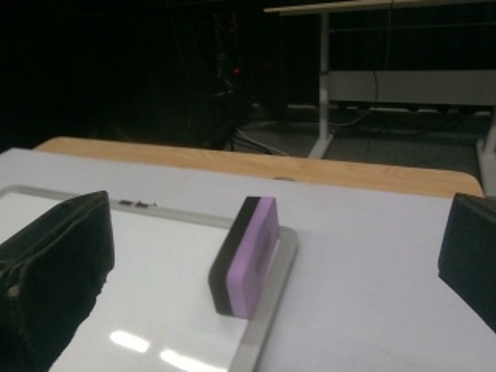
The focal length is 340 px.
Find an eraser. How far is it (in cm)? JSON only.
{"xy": [237, 270], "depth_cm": 25.3}
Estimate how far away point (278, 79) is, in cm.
194.4
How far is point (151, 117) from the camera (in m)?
1.766
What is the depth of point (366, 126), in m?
2.004
